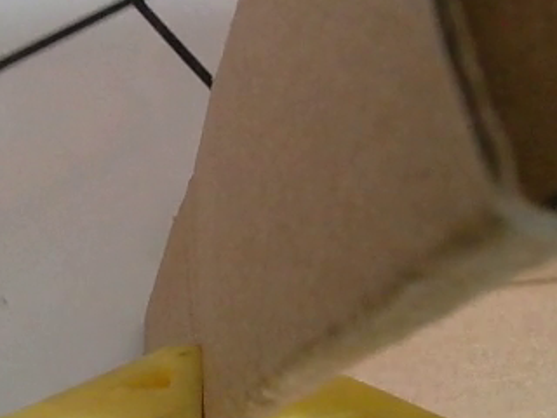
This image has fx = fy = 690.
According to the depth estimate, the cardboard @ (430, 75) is four centimetres from the camera.
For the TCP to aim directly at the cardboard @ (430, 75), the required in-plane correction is one centimetre to the right and six centimetres up.
